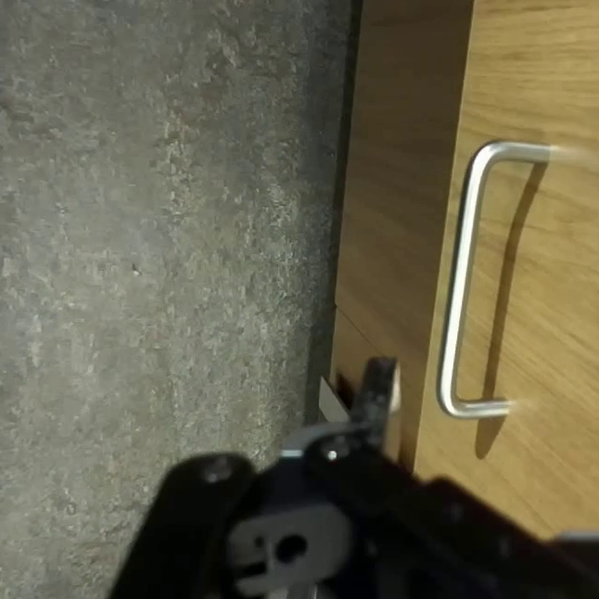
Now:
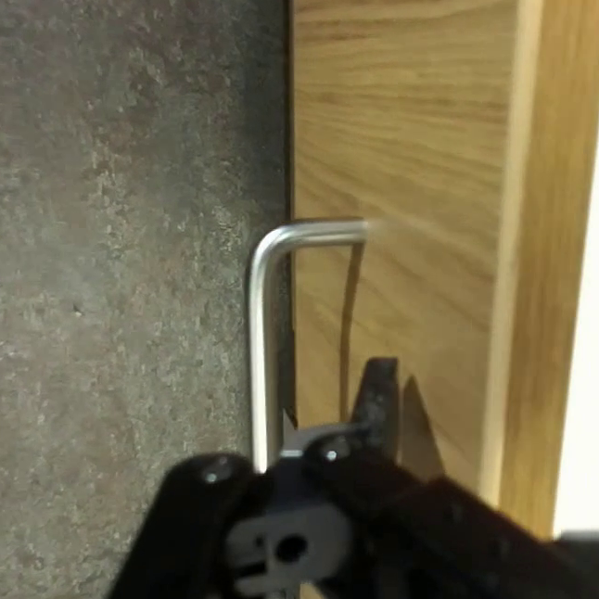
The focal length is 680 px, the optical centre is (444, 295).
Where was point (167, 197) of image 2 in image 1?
[228, 170]
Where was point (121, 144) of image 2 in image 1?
[193, 117]
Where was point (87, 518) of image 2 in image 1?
[121, 469]
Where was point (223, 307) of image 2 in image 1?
[267, 279]
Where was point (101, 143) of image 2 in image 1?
[174, 114]
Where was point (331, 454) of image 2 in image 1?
on the gripper
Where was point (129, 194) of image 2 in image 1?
[194, 164]
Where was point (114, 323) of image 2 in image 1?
[167, 284]
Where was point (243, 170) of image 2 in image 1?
[299, 151]
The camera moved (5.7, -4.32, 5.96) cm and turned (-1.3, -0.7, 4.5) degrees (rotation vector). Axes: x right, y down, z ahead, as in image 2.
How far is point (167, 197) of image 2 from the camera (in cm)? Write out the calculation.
Match in image 1: (228, 170)
Lens distortion: small
Corrected for the turn = (228, 170) rotated by (1.3, 0.7, -4.5) degrees = (226, 172)
Parallax in x = 226 - 167 = 59 px
Pixels from centre = 226 - 444 = -218 px
Depth = (focal length * move right - pixels from centre * move ahead) / parallax = (680 * 5.7 - (-218) * 5.96) / 59 = (3876 - (-1299.28)) / 59 = 5175.28 / 59 = 87.7 cm
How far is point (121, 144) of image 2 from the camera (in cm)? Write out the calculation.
Match in image 1: (193, 117)
Lens distortion: small
Corrected for the turn = (193, 117) rotated by (1.3, 0.7, -4.5) degrees = (187, 121)
Parallax in x = 187 - 121 = 66 px
Pixels from centre = 187 - 444 = -257 px
Depth = (focal length * move right - pixels from centre * move ahead) / parallax = (680 * 5.7 - (-257) * 5.96) / 66 = (3876 - (-1531.72)) / 66 = 5407.72 / 66 = 81.9 cm
